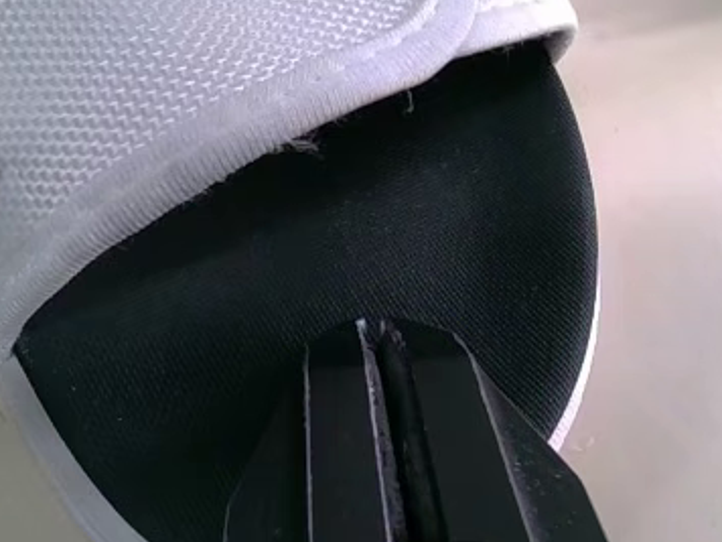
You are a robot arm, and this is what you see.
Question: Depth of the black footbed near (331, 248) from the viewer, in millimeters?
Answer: 109 mm

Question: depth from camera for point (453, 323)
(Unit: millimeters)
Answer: 106 mm

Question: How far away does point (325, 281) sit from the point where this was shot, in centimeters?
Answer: 10.7 cm

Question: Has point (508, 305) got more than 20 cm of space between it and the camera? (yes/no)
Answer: no

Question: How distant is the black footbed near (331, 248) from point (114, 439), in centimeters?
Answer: 3.8 cm

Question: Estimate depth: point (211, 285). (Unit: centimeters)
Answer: 10.5 cm

